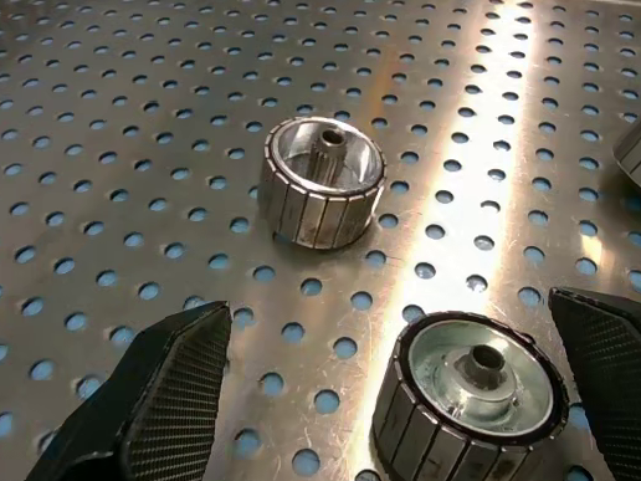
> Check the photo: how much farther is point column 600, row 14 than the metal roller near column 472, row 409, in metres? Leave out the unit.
0.15
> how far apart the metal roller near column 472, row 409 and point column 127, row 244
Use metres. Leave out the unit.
0.12
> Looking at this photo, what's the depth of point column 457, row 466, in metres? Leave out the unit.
0.09
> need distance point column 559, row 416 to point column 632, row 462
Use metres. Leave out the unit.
0.02
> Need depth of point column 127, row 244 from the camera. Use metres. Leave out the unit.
0.16
